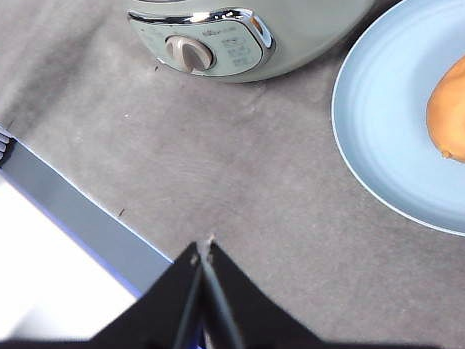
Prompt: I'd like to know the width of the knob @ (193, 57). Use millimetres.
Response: 38

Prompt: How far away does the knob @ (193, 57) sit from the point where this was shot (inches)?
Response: 13.9

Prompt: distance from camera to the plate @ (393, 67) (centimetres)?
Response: 36.1

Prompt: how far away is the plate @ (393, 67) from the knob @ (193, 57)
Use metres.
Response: 0.160

